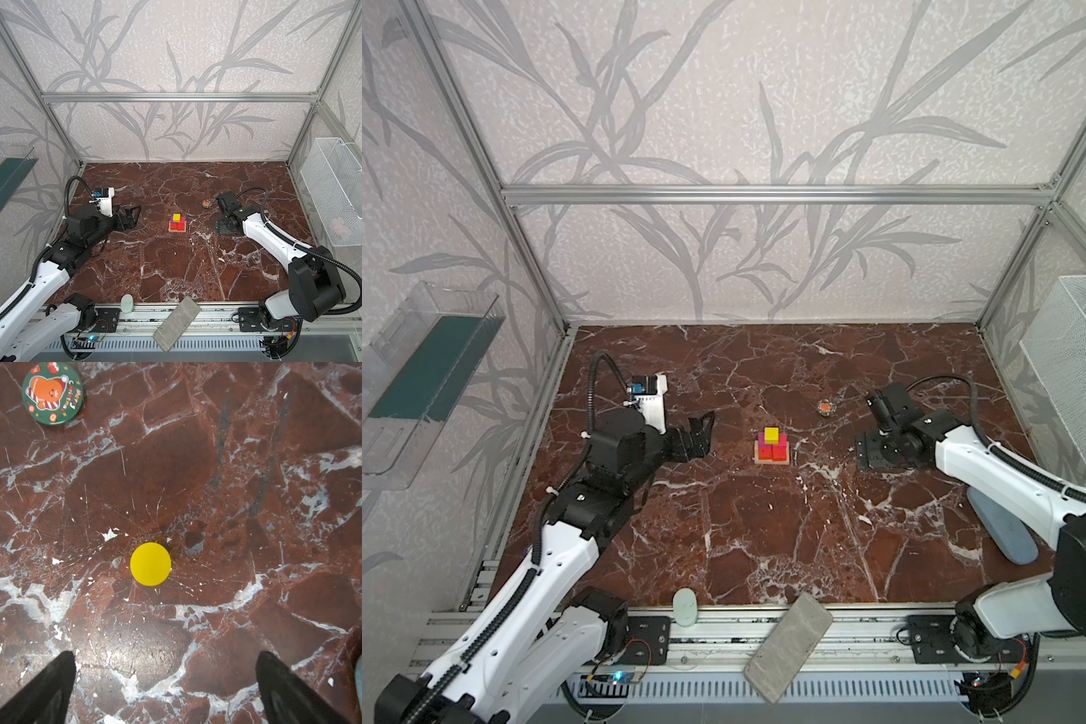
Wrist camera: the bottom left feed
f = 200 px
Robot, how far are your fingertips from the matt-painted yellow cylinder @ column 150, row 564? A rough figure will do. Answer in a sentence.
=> From the fingertips, the distance to the matt-painted yellow cylinder @ column 150, row 564 comes to 67mm.
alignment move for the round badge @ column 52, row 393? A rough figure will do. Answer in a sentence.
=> To point right at the round badge @ column 52, row 393, I need to shift 87mm to the left and 115mm up.
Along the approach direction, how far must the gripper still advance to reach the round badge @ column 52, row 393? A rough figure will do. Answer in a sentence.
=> The forward distance from the fingertips along the approach axis to the round badge @ column 52, row 393 is 137mm.
